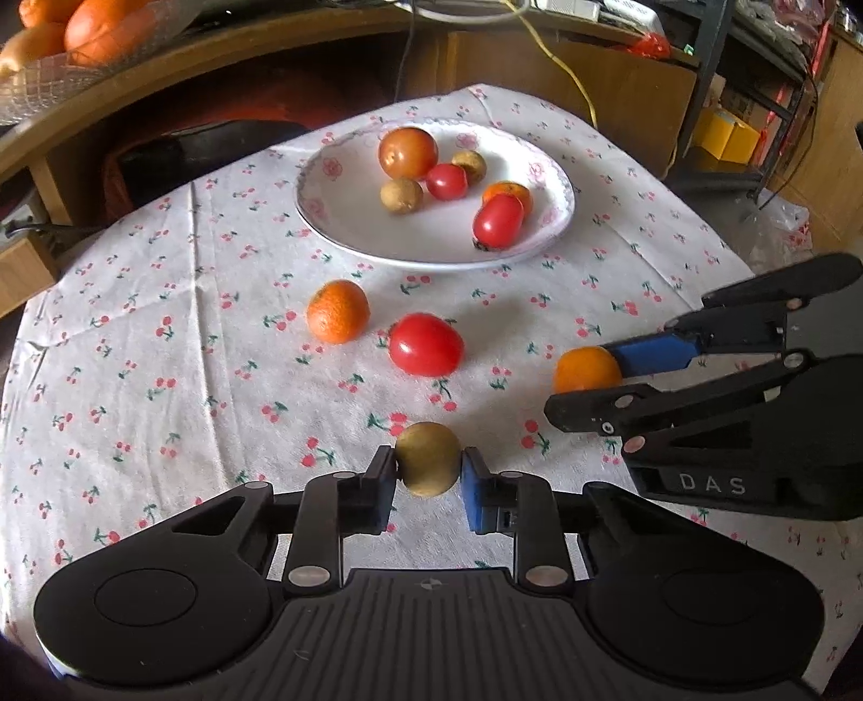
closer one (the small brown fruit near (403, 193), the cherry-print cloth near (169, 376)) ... The cherry-print cloth.
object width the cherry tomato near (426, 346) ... 3.5 cm.
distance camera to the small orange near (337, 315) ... 18.9 cm.
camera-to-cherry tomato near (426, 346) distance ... 18.1 cm.
